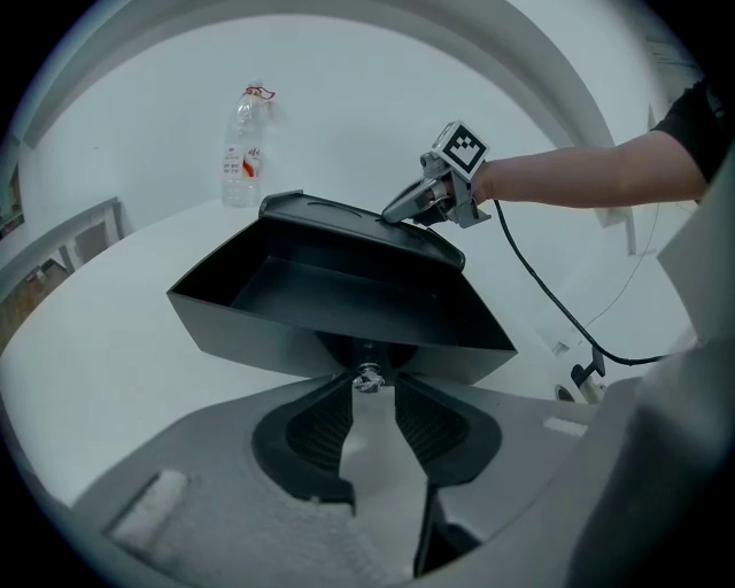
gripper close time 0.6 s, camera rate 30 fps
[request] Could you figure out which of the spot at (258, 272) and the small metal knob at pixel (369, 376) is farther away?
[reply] The spot at (258, 272) is the farther one.
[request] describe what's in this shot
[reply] A gripper's jaws are at a shiny knob on a black open tray-like container, while a person's arm with a marker-tagged gripper reaches its far edge and a clear bottle stands behind on a white table.
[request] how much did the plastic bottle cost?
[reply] can't tell from the photo
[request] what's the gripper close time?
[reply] 0.6 s
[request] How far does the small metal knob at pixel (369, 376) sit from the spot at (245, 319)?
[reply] Looks like 3 inches.
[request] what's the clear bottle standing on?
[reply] It's standing on the white table.
